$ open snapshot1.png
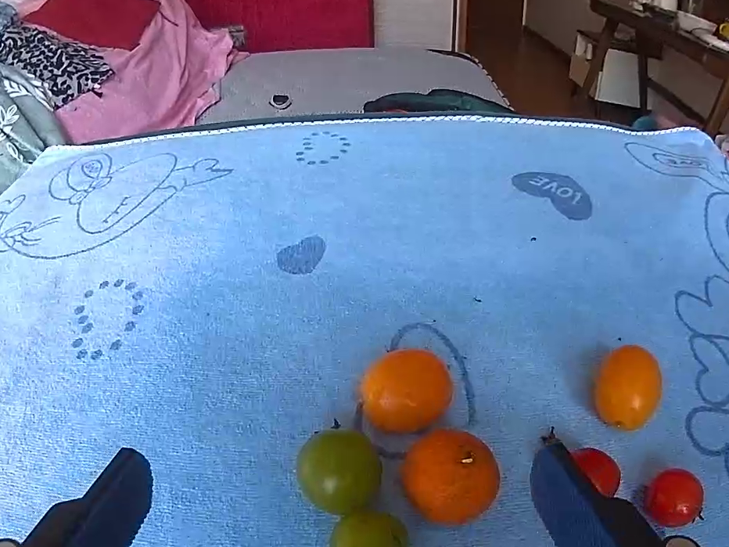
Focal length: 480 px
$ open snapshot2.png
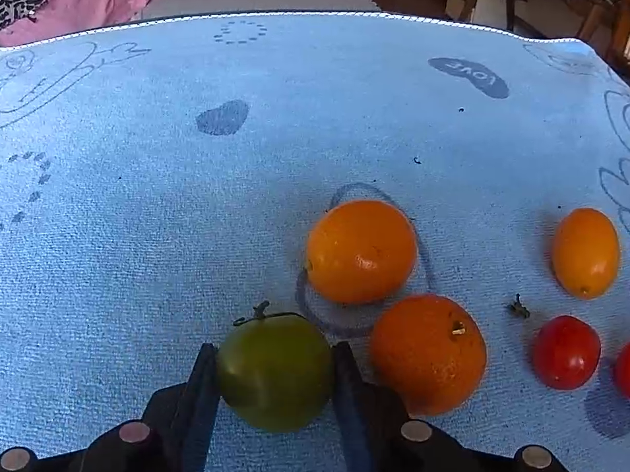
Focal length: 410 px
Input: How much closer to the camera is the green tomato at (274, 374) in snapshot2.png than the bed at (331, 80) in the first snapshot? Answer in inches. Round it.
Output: 60 in
